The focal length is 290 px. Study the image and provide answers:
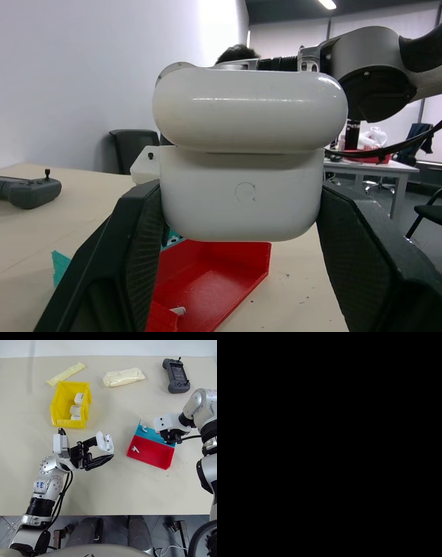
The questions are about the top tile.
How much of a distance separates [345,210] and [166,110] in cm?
5.4

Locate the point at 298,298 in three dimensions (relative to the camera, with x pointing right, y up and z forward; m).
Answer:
(0.081, -0.139, 0.302)

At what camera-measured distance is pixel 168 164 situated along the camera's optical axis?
87 millimetres

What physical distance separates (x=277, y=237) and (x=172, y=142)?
0.138 feet

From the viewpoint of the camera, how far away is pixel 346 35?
0.270 metres

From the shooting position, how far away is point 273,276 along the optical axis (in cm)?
33.9

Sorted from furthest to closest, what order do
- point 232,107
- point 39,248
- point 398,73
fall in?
point 39,248, point 398,73, point 232,107

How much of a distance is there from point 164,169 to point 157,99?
22mm

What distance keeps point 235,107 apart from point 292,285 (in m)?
0.302

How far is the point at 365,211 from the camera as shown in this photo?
0.072 metres

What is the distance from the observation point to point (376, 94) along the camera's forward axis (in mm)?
266

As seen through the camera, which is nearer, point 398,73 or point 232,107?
point 232,107

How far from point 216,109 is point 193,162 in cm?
1.9

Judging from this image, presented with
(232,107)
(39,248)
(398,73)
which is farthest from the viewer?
(39,248)

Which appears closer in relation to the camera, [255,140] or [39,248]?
[255,140]

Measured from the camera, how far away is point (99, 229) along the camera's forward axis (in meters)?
0.069

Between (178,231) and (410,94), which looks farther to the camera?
(410,94)

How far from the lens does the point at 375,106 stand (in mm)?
276

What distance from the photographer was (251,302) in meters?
0.286

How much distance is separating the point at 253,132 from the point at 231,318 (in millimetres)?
235

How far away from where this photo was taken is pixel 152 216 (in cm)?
8.2

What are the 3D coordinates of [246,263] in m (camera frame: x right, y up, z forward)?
(0.029, -0.112, 0.333)

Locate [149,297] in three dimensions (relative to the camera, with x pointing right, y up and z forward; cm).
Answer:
(-1.9, -3.4, 7.5)
